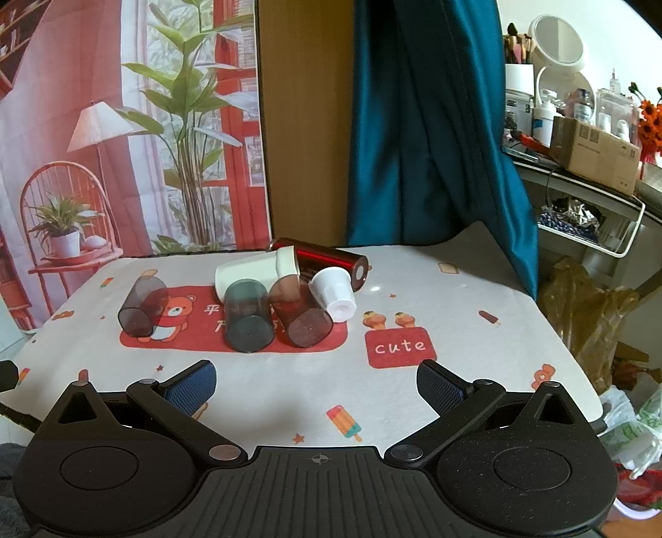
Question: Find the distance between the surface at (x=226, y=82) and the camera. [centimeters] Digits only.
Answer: 63.0

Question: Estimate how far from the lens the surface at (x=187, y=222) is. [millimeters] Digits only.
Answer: 812

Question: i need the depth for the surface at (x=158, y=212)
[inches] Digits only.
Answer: 30.7

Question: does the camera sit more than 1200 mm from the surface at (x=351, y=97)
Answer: no

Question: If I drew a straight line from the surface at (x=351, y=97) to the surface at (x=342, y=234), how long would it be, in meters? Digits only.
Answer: 0.311

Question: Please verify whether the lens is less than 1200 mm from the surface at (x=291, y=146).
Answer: yes

